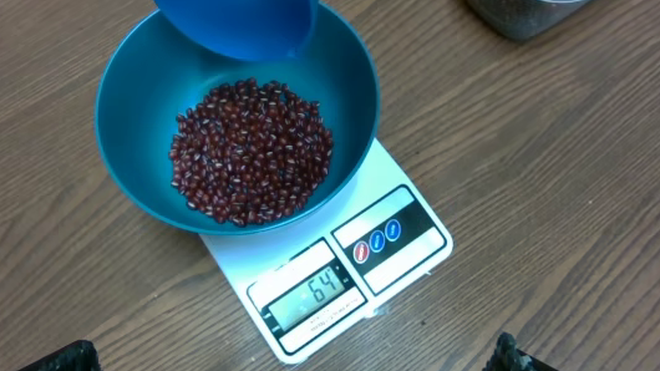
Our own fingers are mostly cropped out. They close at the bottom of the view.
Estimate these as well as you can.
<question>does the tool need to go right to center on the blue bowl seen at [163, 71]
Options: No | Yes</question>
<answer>No</answer>
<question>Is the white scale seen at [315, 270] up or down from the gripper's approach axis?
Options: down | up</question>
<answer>down</answer>
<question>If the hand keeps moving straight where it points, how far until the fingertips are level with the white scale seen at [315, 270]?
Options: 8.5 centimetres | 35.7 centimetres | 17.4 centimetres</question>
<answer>17.4 centimetres</answer>
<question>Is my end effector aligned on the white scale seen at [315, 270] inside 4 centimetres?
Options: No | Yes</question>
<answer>No</answer>
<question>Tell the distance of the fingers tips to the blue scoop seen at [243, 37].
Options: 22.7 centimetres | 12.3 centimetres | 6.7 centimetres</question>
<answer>22.7 centimetres</answer>
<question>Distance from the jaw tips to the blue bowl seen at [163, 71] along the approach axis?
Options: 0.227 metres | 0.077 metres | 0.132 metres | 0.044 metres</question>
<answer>0.227 metres</answer>
